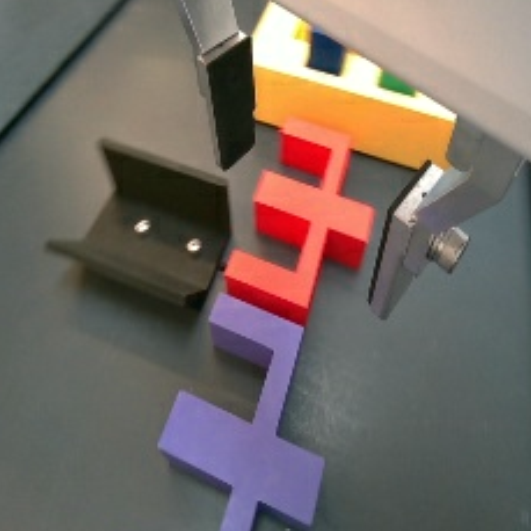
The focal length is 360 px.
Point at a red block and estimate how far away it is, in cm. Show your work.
Pixel: (318, 221)
Edges: (255, 204), (364, 245)
Apparent size = √((364 - 255)² + (245 - 204)²) = 116 px
Actual size ≈ 9.7 cm
Distance from the camera = focal length · actual size / apparent size = 360 · 9.7 / 116 = 30.1 cm
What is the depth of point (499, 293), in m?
0.318
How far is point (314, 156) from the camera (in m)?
0.358
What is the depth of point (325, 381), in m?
0.278
